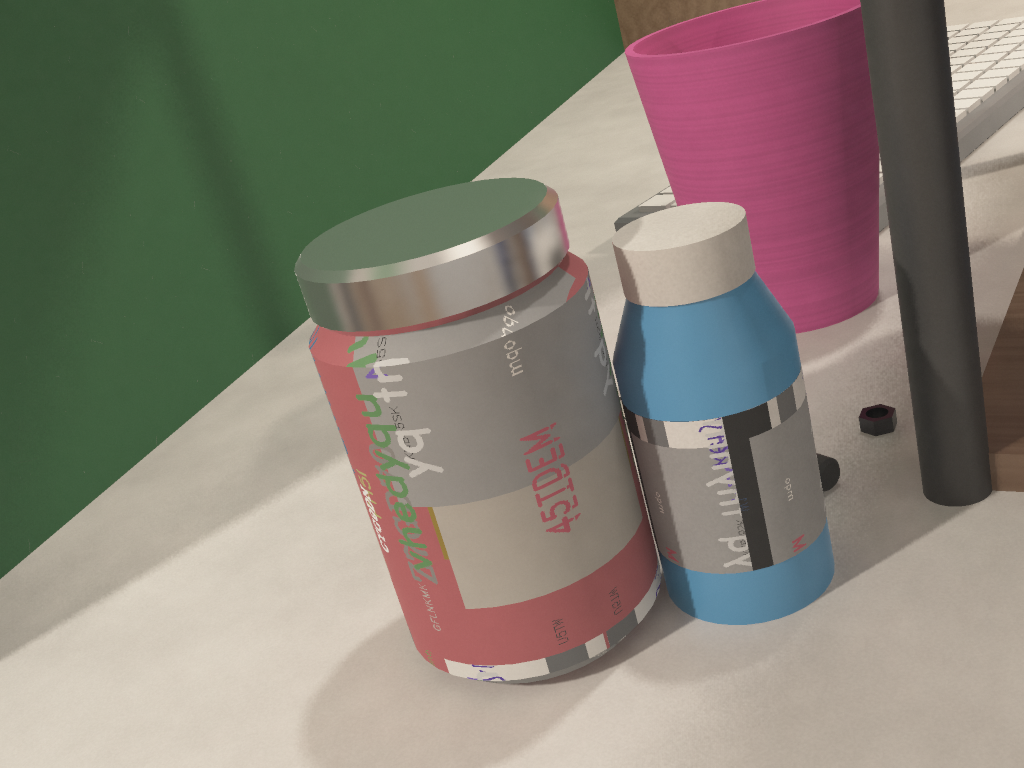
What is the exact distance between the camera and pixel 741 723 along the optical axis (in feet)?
0.79

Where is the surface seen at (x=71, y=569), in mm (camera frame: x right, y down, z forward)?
(-152, 64, 388)

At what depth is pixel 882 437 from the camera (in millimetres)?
330

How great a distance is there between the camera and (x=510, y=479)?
24.2 cm

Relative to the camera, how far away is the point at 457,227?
0.24 metres

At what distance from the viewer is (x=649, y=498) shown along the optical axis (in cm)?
27.1

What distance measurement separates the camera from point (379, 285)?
0.23 metres

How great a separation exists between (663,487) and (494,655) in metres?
0.06

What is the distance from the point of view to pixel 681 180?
40.3 cm

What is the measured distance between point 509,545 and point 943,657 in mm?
96

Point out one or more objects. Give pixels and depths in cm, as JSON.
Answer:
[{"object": "nut", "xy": [878, 420], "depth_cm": 33.0}, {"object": "bottle", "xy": [719, 419], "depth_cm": 24.6}]

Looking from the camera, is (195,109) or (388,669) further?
(195,109)

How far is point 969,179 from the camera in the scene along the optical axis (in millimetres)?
516

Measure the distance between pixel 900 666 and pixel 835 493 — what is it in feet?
0.24

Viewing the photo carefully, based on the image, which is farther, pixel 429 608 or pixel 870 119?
pixel 870 119

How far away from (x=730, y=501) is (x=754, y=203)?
0.16 metres

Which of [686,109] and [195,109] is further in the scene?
[195,109]

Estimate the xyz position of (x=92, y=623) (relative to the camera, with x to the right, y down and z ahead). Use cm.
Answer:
(-13.0, 7.4, 35.0)
